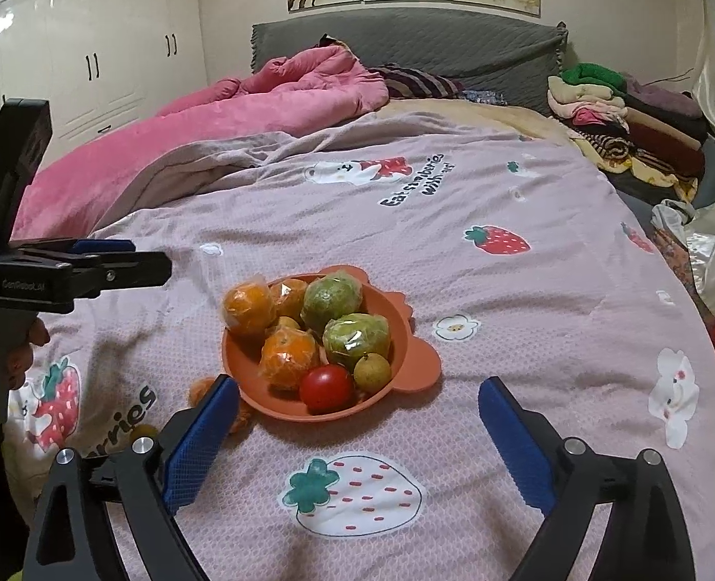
Operator: Which sits closer to the camera, the small pear near column 372, row 373 or the grey headboard near column 413, row 43, in this frame?
Robot: The small pear is closer.
Operator: The orange plate near column 415, row 364 — depth? A rough figure will do.
Robot: Maybe 191 millimetres.
Operator: Compute the depth of the red tomato near column 325, row 387 in camera coordinates. A rough figure will do.
Robot: Looks like 181 millimetres.
Operator: From where this photo was taken, how far away is the bunched pink quilt near column 239, row 116? A rough figure will do.
Robot: It's about 558 millimetres away.
Operator: How far back from the lens is the spot at pixel column 428, row 236? A rough figure will do.
Robot: Roughly 329 millimetres.
Operator: The spot at pixel column 360, row 125 and the spot at pixel column 323, row 109: which of them is farther from the lens?
Robot: The spot at pixel column 323, row 109 is further.
